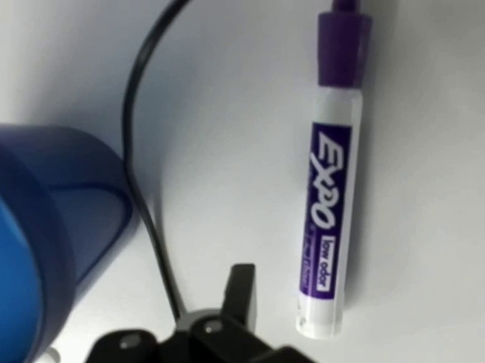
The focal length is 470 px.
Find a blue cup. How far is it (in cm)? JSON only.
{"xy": [9, 209], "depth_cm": 10.7}
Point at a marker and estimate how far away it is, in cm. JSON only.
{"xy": [345, 26], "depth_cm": 16.0}
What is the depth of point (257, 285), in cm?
19.9
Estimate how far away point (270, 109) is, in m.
0.180
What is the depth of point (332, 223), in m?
0.172
